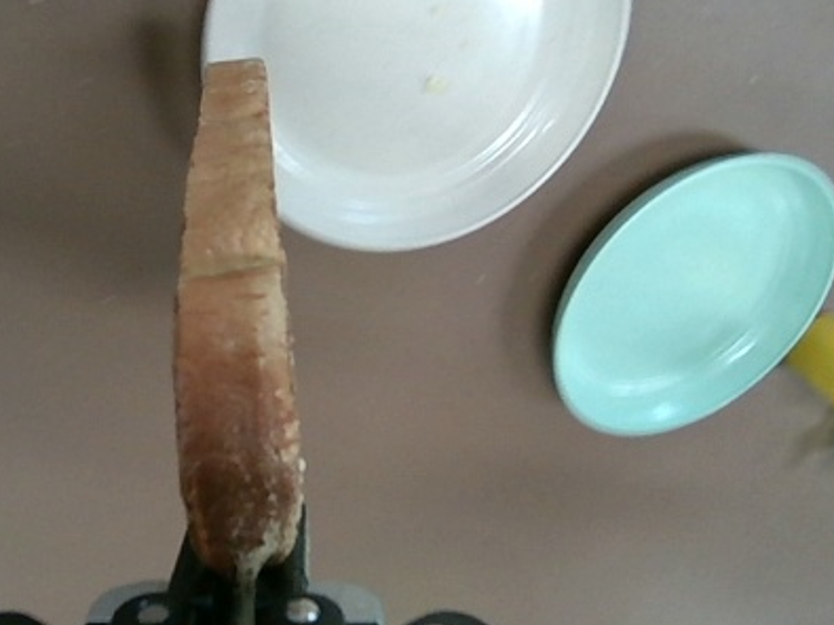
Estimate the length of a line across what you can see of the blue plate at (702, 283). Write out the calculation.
True span ≈ 20.3 cm
Edge pixels: (567, 402), (828, 178)
Span in the image = sqrt((828 - 567)^2 + (402 - 178)^2) = 344 px
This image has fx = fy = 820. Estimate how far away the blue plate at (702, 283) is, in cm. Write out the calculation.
Depth = focal length * true span / span in the image = 820 * 20.3 / 344 = 48.4 cm
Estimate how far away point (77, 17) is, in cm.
33.4
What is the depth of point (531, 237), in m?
0.464
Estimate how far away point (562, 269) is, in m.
0.484
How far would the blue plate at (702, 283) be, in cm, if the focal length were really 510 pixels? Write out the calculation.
Depth = focal length * true span / span in the image = 510 * 20.3 / 344 = 30.1 cm
